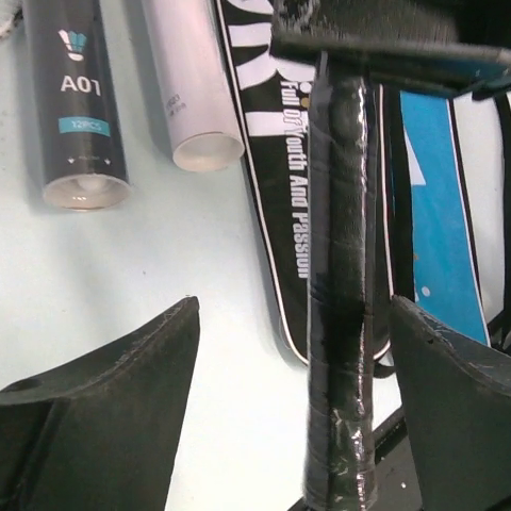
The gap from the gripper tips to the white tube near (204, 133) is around 25.4 centimetres.
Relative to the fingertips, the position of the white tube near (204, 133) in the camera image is higher.
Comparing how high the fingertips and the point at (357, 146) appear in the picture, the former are lower.
